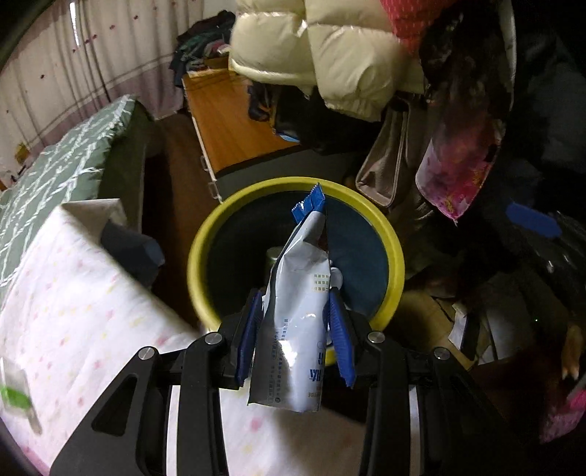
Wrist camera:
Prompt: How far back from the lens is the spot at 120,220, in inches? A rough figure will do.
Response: Estimated at 14 inches.

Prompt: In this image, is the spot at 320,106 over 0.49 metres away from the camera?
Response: No

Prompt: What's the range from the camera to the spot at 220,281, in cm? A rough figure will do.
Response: Approximately 26 centimetres.

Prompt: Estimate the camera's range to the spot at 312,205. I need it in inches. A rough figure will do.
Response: That's 5 inches.

